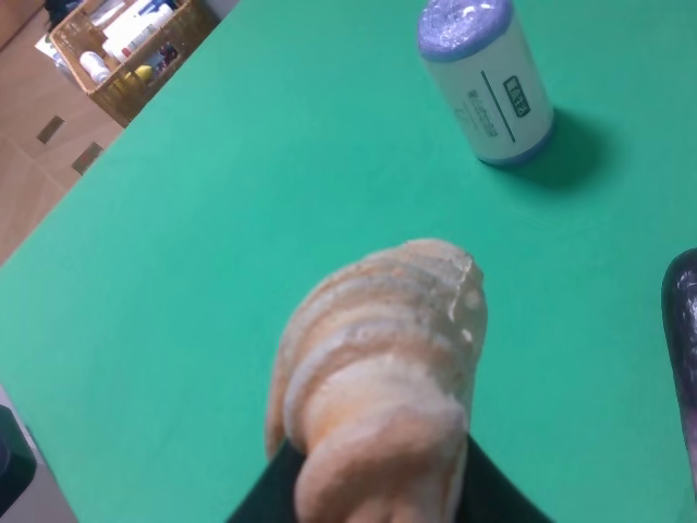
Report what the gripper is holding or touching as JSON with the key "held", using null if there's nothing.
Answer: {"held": "ridged, pale orange-and-cream shell-like object"}
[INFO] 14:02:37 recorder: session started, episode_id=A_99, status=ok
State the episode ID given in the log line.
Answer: The episode ID is A_99.
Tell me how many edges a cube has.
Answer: A cube has 12 edges.
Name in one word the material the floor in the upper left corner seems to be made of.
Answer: Wood
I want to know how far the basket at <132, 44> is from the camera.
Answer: 138.4 centimeters.
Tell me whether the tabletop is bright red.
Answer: No, it isn't.
